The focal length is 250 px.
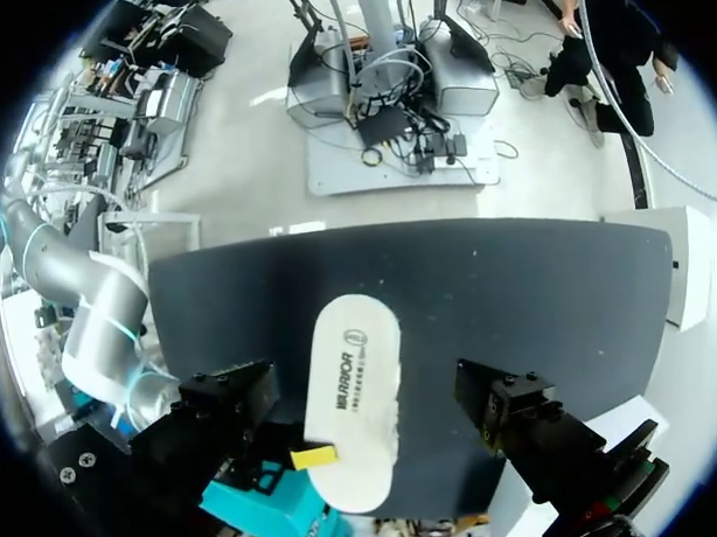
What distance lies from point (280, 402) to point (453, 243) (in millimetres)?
378

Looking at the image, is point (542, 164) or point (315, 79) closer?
point (315, 79)

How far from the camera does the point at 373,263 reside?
31.2 centimetres

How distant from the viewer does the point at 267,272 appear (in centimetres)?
34.9

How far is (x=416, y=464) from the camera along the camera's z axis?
33.4 centimetres

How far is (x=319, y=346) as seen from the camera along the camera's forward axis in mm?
178

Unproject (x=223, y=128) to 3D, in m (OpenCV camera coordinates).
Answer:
(-0.820, -0.855, 1.162)

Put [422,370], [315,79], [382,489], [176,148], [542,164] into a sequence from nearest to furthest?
[382,489]
[422,370]
[315,79]
[542,164]
[176,148]

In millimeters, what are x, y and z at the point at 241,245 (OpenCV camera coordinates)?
(-184, -37, 357)

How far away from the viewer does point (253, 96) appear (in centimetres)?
109.8

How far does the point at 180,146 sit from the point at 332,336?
1749 mm

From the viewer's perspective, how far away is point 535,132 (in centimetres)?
79.3

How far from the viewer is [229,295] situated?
14.65 inches

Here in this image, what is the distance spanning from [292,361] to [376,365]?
0.23 metres

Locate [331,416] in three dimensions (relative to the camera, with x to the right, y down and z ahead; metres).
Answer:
(-0.023, 0.121, 0.176)

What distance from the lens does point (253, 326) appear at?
366 millimetres

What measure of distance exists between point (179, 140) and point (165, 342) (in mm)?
1462

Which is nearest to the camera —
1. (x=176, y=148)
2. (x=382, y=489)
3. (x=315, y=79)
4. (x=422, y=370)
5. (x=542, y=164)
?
(x=382, y=489)

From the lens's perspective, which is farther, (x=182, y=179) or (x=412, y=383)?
(x=182, y=179)

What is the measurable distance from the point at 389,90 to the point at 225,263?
0.91 meters

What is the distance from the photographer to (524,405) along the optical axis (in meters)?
0.06

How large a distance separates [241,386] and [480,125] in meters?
1.11
